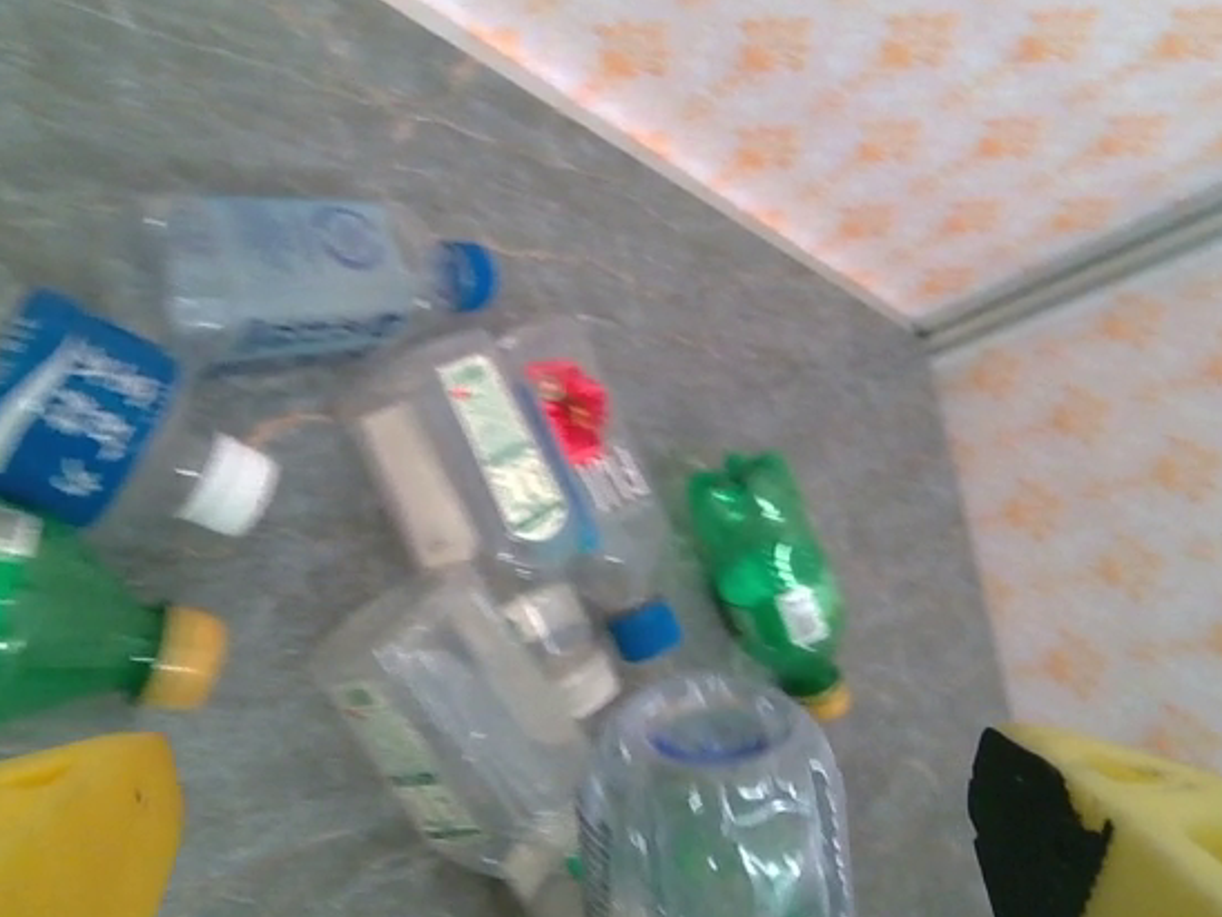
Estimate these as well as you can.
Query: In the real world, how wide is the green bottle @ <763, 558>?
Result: 0.059m
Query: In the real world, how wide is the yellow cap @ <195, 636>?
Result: 0.018m
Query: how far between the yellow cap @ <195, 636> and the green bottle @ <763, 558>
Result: 0.297m
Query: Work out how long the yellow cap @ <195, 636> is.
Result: 0.028m
